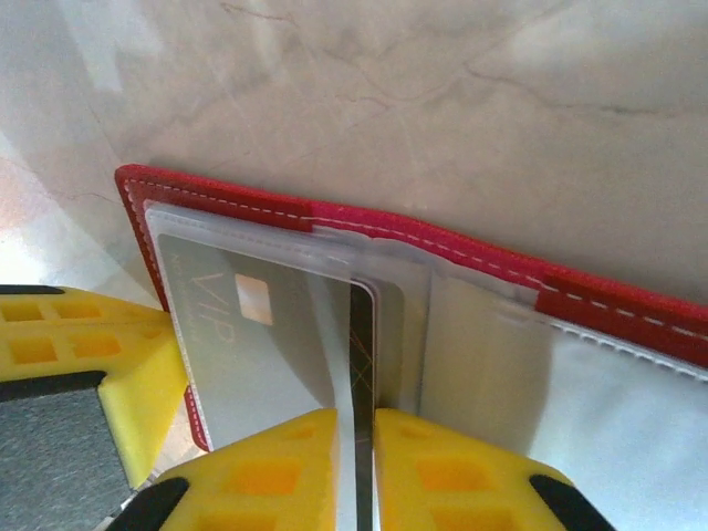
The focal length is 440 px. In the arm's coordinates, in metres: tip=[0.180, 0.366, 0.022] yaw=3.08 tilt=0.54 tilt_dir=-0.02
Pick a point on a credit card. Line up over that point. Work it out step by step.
Credit card: pixel (267, 344)
Spot straight below the gripper: (362, 422)
Offset right in the image ~ -0.024 m
Offset up in the image ~ 0.013 m
Image right, in the arm's axes = (cos(yaw), sin(yaw)) = (cos(3.08), sin(3.08)) = (-0.998, 0.062)
Image up, in the arm's axes = (-sin(yaw), cos(yaw)) = (-0.062, -0.998)
Move = offset right * image right + offset up * image up = -0.024 * (-0.998, 0.062) + 0.013 * (-0.062, -0.998) = (0.023, -0.014) m
Goal = tip + move = (0.180, 0.366) + (0.023, -0.014) = (0.203, 0.352) m
Length of the move = sqrt(0.023**2 + (-0.014)**2) = 0.027 m
Lined up to begin with (within 0.02 m)? 0.027 >= 0.02, so no
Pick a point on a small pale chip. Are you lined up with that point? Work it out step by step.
Small pale chip: pixel (256, 300)
Spot straight below the gripper: (362, 422)
Offset right in the image ~ -0.025 m
Offset up in the image ~ 0.025 m
Image right, in the arm's axes = (cos(yaw), sin(yaw)) = (cos(3.08), sin(3.08)) = (-0.998, 0.062)
Image up, in the arm's axes = (-sin(yaw), cos(yaw)) = (-0.062, -0.998)
Move = offset right * image right + offset up * image up = -0.025 * (-0.998, 0.062) + 0.025 * (-0.062, -0.998) = (0.023, -0.026) m
Goal = tip + move = (0.180, 0.366) + (0.023, -0.026) = (0.203, 0.340) m
Length of the move = sqrt(0.023**2 + (-0.026)**2) = 0.035 m
Lined up (within 0.02 m)? 0.035 >= 0.02, so no
